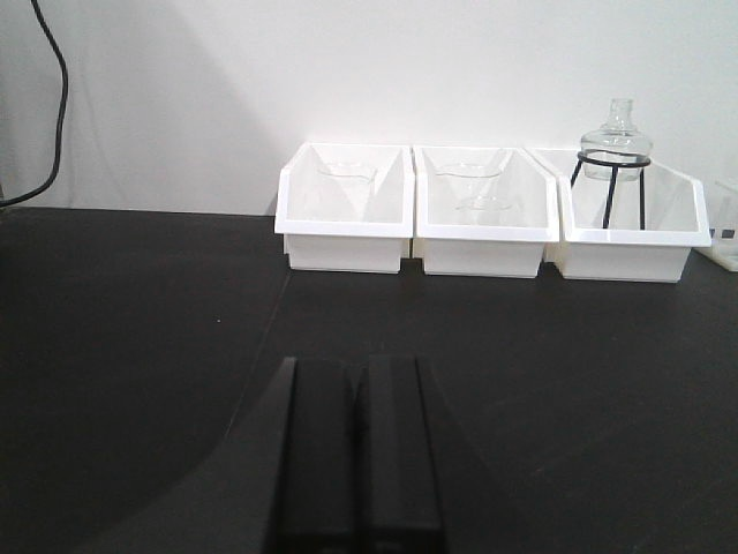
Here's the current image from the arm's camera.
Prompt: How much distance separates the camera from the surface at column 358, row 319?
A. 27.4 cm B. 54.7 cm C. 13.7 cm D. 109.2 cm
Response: B.

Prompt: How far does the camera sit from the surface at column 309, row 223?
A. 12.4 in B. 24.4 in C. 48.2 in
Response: B.

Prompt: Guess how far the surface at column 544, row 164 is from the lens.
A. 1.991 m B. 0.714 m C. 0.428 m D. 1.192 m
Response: B.

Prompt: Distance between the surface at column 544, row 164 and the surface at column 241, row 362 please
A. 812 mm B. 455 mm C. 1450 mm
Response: B.

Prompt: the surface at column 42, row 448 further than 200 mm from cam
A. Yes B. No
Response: A.

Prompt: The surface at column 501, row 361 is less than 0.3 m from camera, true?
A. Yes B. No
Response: B.

